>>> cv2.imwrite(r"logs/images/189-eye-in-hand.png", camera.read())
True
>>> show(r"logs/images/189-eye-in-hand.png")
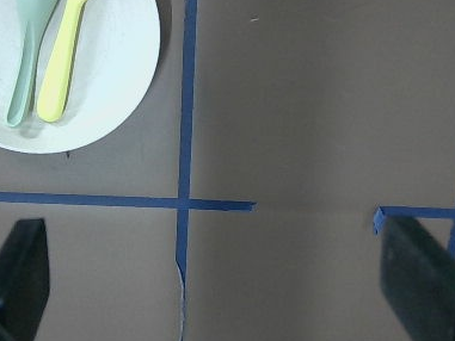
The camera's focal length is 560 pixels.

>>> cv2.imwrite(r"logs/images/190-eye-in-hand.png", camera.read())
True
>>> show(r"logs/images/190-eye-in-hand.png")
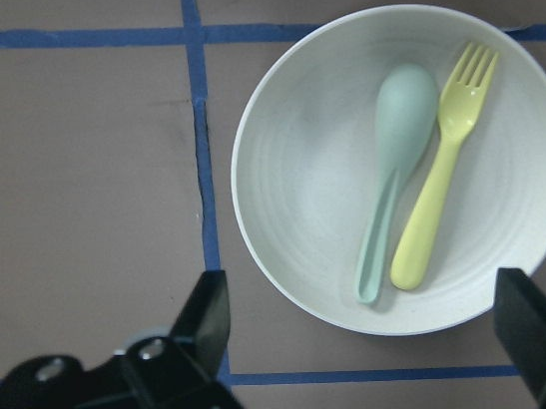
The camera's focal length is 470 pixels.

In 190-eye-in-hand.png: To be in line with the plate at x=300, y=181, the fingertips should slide 3.1 cm left.
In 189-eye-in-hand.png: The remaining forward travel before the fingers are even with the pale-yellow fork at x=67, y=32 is 29.5 cm.
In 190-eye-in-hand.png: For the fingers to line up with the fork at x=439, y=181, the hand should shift 5.4 cm right.
